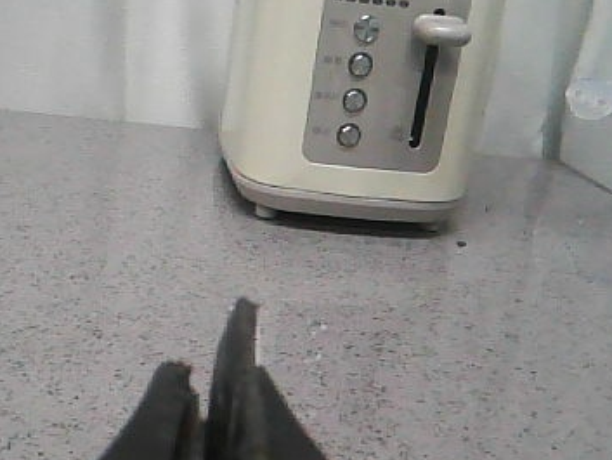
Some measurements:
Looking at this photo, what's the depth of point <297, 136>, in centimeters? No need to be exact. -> Approx. 50 cm.
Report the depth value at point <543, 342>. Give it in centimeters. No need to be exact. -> Approx. 42 cm.
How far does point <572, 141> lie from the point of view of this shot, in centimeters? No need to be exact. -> Approx. 77 cm.
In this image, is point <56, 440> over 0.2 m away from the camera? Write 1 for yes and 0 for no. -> 1
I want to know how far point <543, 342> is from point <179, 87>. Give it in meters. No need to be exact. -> Approx. 0.44 m.
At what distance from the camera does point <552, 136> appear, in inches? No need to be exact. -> Approx. 32 in.
